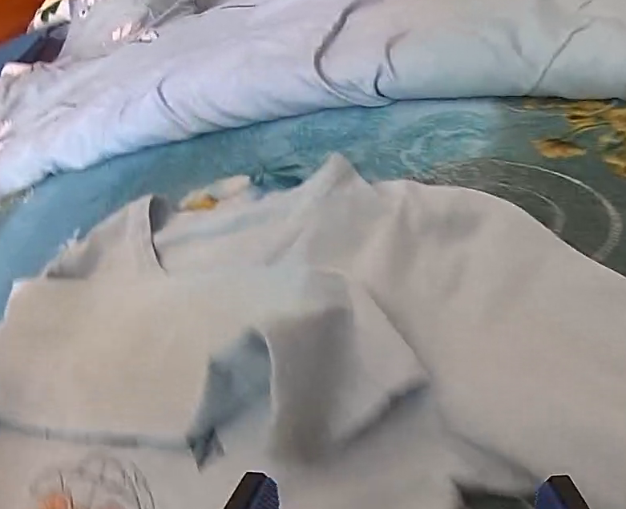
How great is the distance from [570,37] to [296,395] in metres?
0.311

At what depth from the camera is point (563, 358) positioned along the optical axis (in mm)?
168

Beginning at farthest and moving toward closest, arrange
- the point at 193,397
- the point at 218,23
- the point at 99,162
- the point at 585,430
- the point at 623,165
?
the point at 218,23
the point at 99,162
the point at 623,165
the point at 193,397
the point at 585,430

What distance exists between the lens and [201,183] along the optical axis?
397 mm

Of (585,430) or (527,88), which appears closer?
(585,430)

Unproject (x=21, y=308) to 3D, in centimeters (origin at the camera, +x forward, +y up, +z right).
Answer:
(33.3, -2.9, -22.8)

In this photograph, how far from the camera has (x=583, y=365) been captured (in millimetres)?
163

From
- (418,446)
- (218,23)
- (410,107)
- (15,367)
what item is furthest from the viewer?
(218,23)

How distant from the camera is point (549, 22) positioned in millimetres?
320

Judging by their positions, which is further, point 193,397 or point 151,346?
point 151,346

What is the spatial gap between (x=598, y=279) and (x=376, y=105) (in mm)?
246

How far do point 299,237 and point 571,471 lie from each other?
18.2 cm

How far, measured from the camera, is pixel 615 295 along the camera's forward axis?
0.598 feet

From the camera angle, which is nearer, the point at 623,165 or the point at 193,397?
the point at 193,397

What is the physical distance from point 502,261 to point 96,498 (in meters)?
0.221

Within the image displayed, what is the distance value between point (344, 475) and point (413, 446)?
29 mm

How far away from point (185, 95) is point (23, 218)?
25.8cm

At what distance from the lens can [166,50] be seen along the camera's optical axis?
59.1cm

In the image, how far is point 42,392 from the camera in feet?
0.887

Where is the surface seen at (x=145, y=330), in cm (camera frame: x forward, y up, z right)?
(27.3, -4.0, -9.8)

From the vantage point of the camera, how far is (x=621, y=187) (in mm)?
236

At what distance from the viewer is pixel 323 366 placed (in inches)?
7.62

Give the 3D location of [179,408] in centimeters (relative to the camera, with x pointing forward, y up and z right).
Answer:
(21.8, -6.9, -6.4)
